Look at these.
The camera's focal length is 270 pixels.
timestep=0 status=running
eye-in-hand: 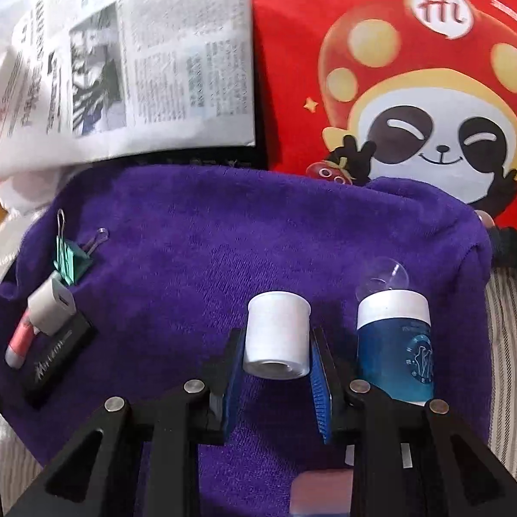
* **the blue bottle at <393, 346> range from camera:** 93mm
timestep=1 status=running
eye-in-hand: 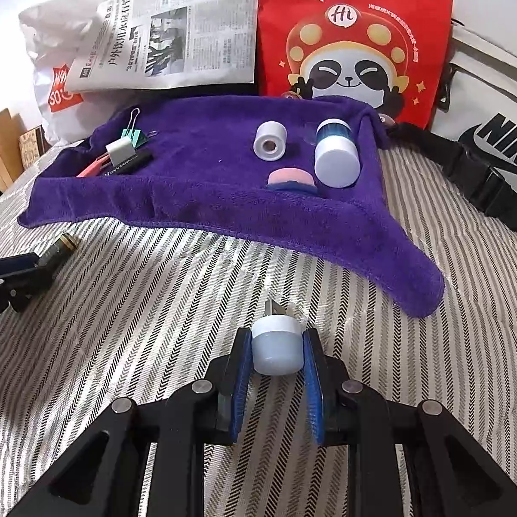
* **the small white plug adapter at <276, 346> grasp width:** 22mm
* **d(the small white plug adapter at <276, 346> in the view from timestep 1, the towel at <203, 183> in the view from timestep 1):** 104mm
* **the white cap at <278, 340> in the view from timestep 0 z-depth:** 102mm
